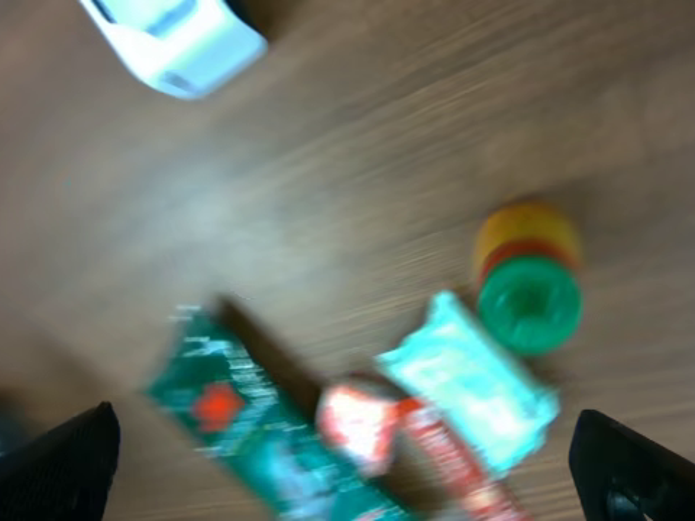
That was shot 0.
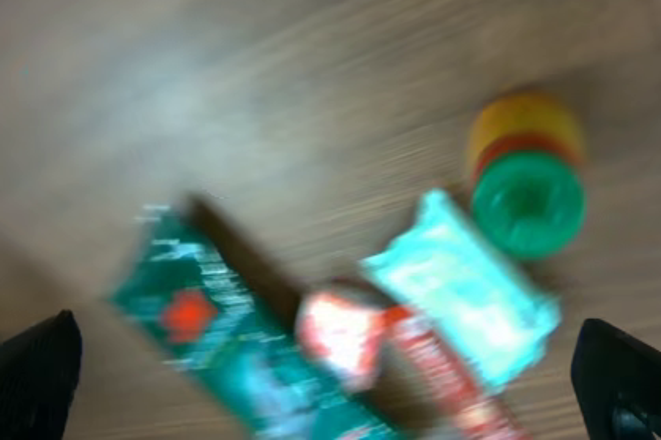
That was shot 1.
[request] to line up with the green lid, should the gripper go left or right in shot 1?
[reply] right
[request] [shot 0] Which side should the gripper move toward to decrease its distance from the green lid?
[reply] right
